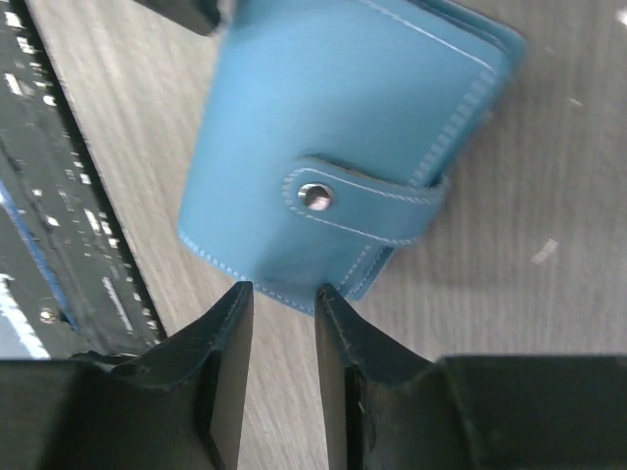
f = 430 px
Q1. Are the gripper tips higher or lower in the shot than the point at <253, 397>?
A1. Higher.

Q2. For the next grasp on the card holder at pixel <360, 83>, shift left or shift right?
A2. Right.

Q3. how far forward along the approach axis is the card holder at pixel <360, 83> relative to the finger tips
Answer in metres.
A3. About 0.016 metres.

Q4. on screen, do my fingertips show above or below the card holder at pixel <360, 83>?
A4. Below.

